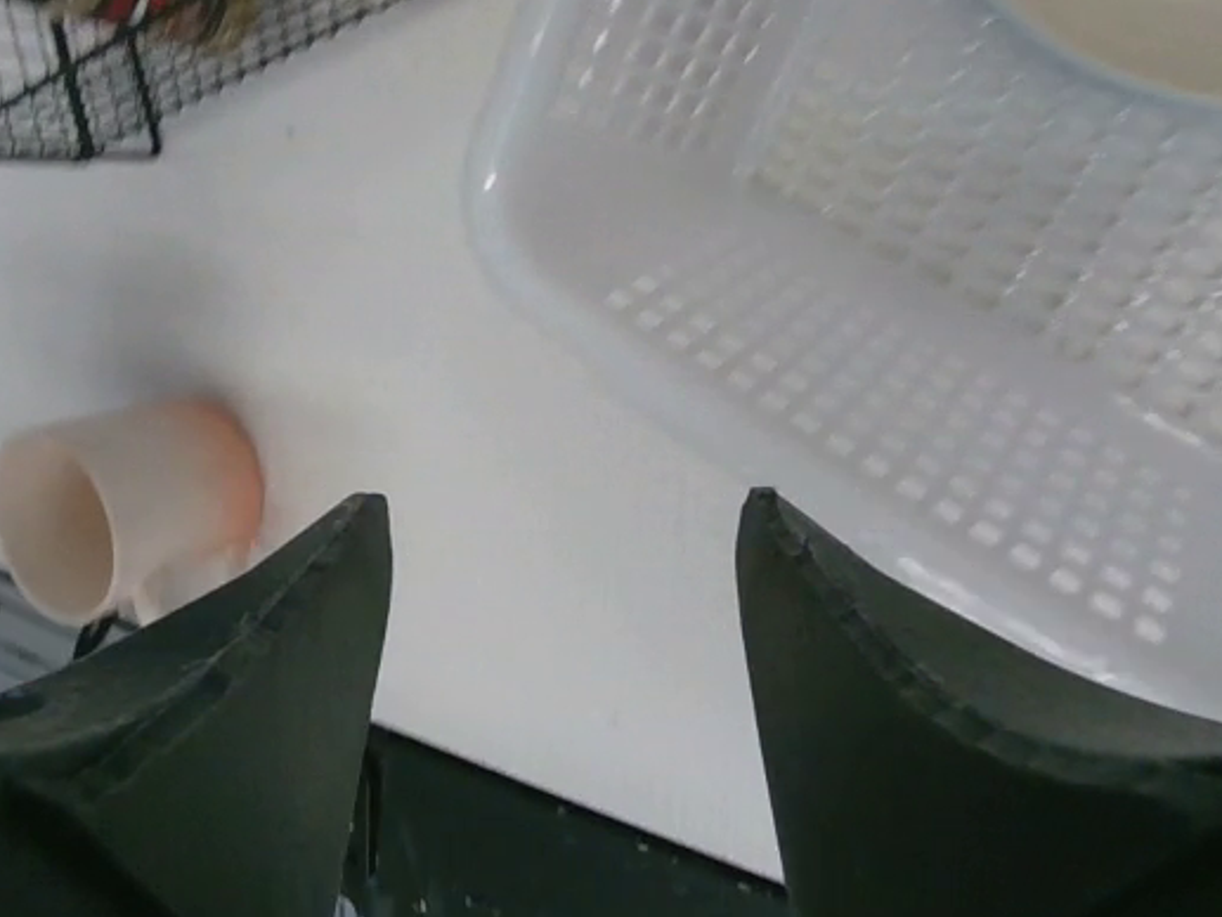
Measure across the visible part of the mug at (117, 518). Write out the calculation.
Physical size ≈ 11.6 cm
Endpoints: (3, 543), (260, 489)
Size in pixels = √((260 − 3)² + (543 − 489)²) = 263 px
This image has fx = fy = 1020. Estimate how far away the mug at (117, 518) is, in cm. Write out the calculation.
Distance = focal length × physical size ÷ size in pixels = 1020 × 11.6 ÷ 263 = 45.0 cm
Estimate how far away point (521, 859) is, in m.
0.46
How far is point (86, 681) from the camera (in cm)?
7.9
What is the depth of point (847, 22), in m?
0.33
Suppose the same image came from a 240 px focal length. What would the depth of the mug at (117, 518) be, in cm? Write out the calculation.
Distance = focal length × physical size ÷ size in pixels = 240 × 11.6 ÷ 263 = 10.6 cm
